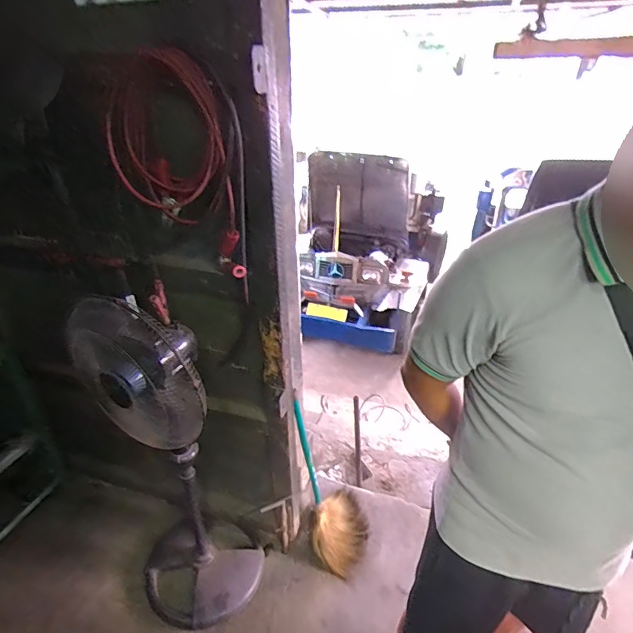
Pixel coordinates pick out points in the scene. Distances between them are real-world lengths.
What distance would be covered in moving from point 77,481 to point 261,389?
0.90m

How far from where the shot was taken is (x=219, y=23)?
0.92m

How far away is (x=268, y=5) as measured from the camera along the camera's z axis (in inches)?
34.56

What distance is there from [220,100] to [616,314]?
2.854 feet

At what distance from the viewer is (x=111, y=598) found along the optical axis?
1.43 m

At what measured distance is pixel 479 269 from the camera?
0.54 meters

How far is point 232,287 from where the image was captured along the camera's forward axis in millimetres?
1150

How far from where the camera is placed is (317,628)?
54.72 inches

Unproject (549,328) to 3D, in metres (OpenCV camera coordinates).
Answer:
(0.291, 0.015, 0.533)

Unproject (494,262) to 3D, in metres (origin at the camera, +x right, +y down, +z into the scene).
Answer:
(0.223, -0.068, 0.535)

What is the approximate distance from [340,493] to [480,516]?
3.956 ft

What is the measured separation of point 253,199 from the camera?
1014 mm

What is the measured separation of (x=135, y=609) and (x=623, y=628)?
1611 mm

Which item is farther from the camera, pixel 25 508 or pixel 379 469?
pixel 379 469

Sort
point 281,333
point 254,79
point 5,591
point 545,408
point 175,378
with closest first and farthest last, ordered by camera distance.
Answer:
1. point 545,408
2. point 254,79
3. point 175,378
4. point 281,333
5. point 5,591

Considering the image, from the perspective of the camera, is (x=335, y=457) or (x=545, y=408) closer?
(x=545, y=408)

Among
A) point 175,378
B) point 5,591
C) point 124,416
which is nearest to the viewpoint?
point 124,416

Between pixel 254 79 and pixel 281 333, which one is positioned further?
pixel 281 333

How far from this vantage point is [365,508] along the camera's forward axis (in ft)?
5.85

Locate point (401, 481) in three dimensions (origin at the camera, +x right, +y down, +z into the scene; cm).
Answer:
(44.6, 87.0, 224.7)

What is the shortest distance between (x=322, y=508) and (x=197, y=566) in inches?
18.95

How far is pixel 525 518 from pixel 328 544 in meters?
1.11

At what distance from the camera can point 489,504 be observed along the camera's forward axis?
0.72 meters
